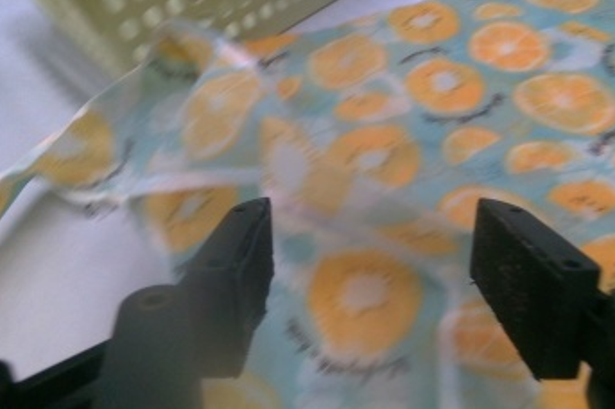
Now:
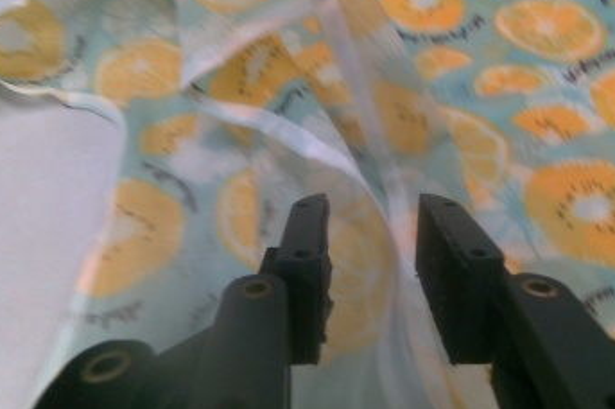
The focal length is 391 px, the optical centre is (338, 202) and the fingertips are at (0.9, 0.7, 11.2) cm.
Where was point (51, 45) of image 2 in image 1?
[101, 149]
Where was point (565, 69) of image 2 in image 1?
[587, 142]
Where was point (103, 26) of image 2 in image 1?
[149, 128]
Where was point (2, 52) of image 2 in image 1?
[60, 161]
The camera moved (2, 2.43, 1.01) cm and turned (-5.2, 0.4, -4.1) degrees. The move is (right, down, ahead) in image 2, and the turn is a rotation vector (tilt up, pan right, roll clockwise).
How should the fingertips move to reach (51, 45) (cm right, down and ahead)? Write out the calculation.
In image 1: (101, 149)
Lens distortion: small
With the camera's turn undone = (101, 149) rotated by (5.2, -0.4, 4.1) degrees = (99, 95)
Parallax in y = 95 − 45 = 50 px
Pixels from centre = 95 − 202 = -107 px
Depth = (focal length × move down − pixels from centre × move ahead) / parallax = (391 × 2.43 − (-107) × 1.01) / 50 = (950.13 − (-108.07)) / 50 = 1058.2 / 50 = 21.2 cm
Right of the camera ≈ -15.7 cm
Down from the camera ≈ -8.6 cm
From the fingertips = (right, down, depth) − fingertips = (-15.7, -8.6, 21.2) − (0.9, 0.7, 11.2) = (-16.6, -9.3, 10.0) cm
Would the fingertips close on that exact spot? no
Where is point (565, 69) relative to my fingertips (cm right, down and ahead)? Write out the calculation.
In image 1: (587, 142)
Lens distortion: small
With the camera's turn undone = (587, 142) rotated by (5.2, -0.4, 4.1) degrees = (592, 124)
Parallax in y = 124 − 69 = 55 px
Pixels from centre = 124 − 202 = -78 px
Depth = (focal length × move down − pixels from centre × move ahead) / parallax = (391 × 2.43 − (-78) × 1.01) / 55 = (950.13 − (-78.78)) / 55 = 1028.91 / 55 = 18.7 cm
Right of the camera = (x − centre x) × depth / focal length = (565 − 338) × 18.7 / 391 = 10.9 cm
Down from the camera = (y − centre y) × depth / focal length = (69 − 202) × 18.7 / 391 = -6.4 cm
From the fingertips = (right, down, depth) − fingertips = (10.9, -6.4, 18.7) − (0.9, 0.7, 11.2) = (10.0, -7.1, 7.5) cm
Would the fingertips close on that exact spot? no
